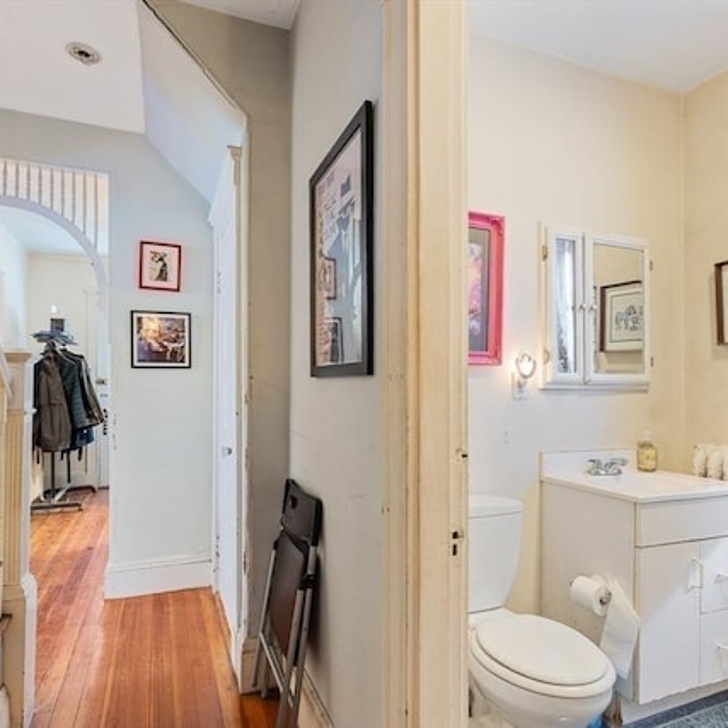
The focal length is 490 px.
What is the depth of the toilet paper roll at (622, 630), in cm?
171.9
